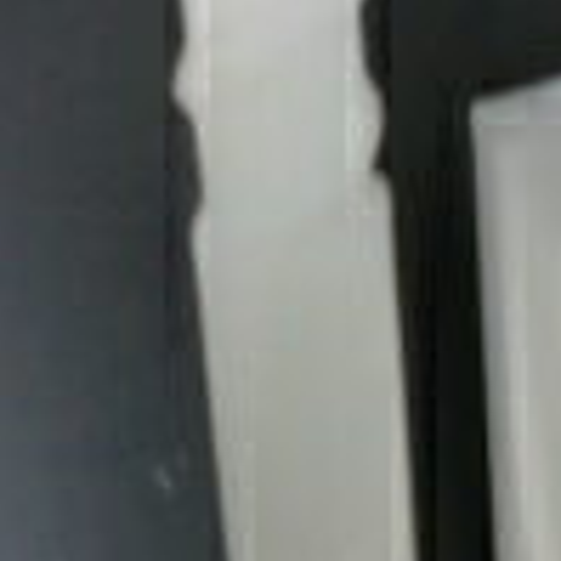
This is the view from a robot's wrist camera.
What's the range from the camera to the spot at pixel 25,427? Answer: Approx. 0.109 metres
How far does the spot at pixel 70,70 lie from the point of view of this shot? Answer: Approx. 0.103 metres
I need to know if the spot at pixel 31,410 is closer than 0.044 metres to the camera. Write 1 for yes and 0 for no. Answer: 0
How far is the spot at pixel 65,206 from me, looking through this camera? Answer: Approx. 0.105 metres
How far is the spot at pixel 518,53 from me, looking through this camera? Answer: Approx. 0.104 metres
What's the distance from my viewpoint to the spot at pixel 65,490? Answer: Approx. 0.110 metres
